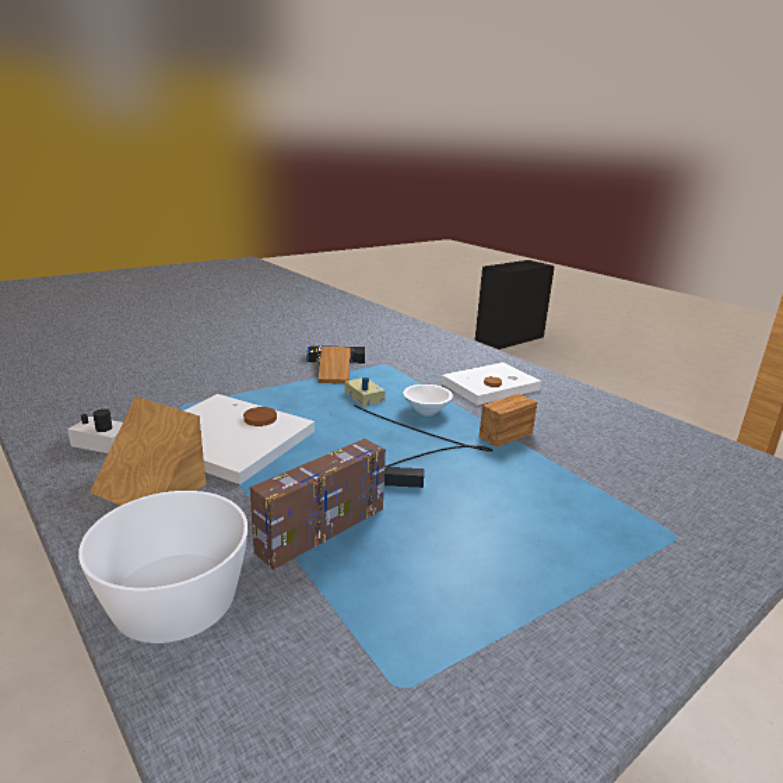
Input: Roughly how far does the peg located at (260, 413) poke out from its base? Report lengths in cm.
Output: Around 1 cm.
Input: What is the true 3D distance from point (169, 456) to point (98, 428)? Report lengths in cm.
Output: Around 18 cm.
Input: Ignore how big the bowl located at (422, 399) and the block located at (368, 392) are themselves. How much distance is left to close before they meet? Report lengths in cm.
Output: Around 4 cm.
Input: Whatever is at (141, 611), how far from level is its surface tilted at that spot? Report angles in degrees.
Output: Around 78°.
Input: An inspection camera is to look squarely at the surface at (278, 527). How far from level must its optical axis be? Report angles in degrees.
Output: Around 0°.
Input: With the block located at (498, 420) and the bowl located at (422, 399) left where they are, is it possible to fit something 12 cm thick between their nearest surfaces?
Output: No.
